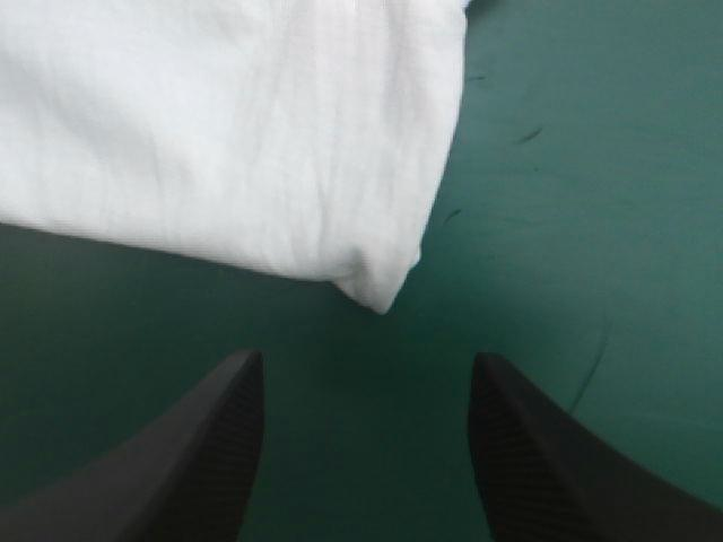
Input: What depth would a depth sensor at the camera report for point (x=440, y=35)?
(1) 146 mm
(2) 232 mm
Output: 1
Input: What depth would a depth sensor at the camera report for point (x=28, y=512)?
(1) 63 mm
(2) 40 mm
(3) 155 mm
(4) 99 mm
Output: 1
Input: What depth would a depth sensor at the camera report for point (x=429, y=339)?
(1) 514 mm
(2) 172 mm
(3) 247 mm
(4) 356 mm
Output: 2
